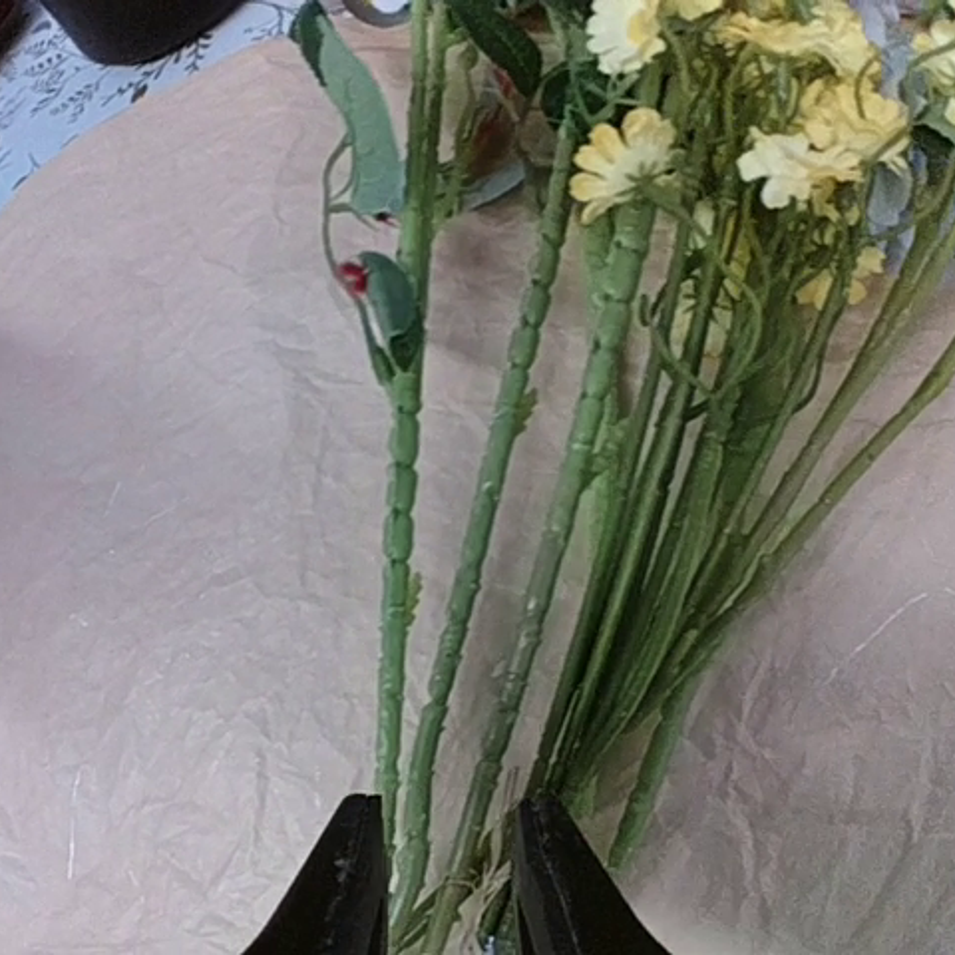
Which horizontal direction in the image must a gripper holding the black vase seen at [114, 30] go to deliver it to the green leaf seen at [363, 124], left or right? -> right
Does the green leaf seen at [363, 124] sit sideways between the green stem seen at [631, 237] and the image's left edge? -> yes
If a hook dragged the green stem seen at [631, 237] horizontally until it lined up with the picture's centre, would it move left or right? -> left
Trimming the image from the top edge downward, which of the black vase seen at [114, 30] or the green stem seen at [631, 237] stays visible longer? -> the green stem
To stretch a string straight from the camera to one object, which needs the longer string, the black vase seen at [114, 30] or the green stem seen at [631, 237]? -> the black vase
